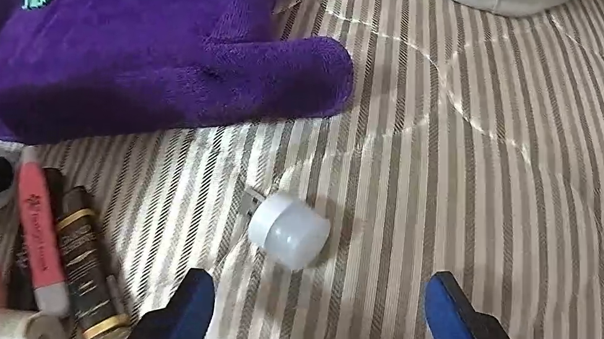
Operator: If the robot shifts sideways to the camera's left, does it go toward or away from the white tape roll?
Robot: toward
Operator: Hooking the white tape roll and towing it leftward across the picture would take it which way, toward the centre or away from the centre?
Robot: away from the centre
